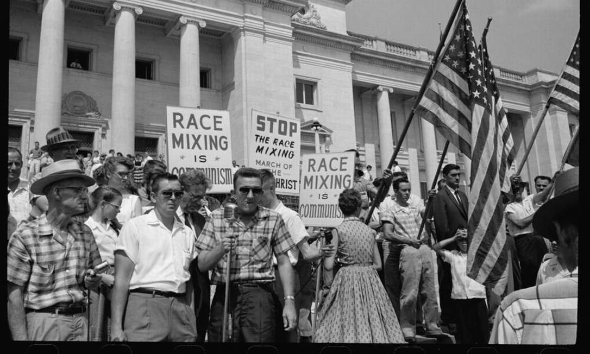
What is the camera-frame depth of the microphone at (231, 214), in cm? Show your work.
Opposite edges: (231, 203), (231, 223)
Actual span across the view ≈ 17.5 cm
Span in the image = 223 - 203 = 20 px
Focal length ≈ 530 px
Depth = focal length × actual span / span in the image = 530 × 17.5 / 20 = 463.8 cm
